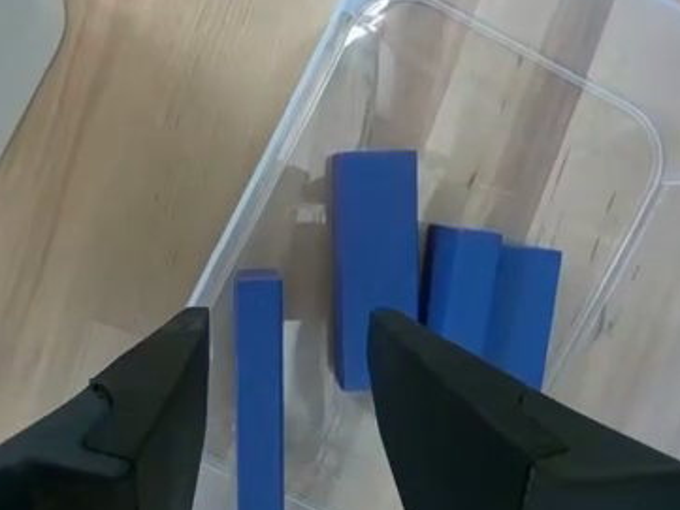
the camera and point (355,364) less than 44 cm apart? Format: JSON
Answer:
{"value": true}
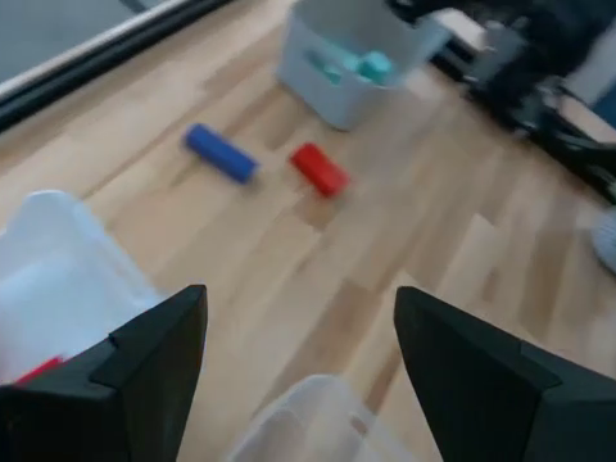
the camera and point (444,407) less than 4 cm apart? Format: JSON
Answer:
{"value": false}
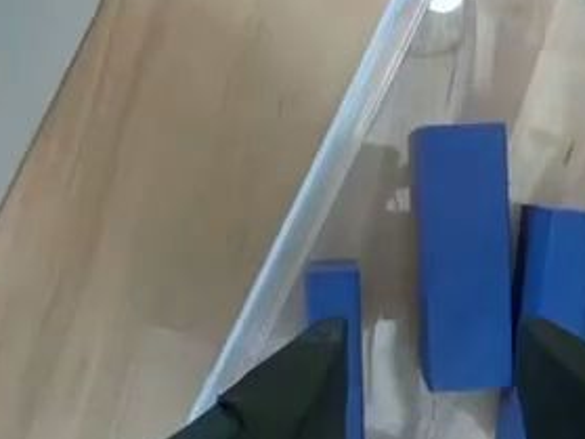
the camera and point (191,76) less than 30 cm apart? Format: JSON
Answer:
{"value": true}
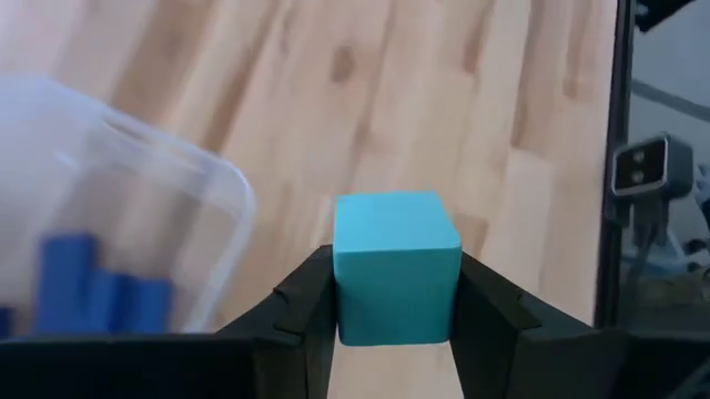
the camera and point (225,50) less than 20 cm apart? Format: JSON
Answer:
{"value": false}
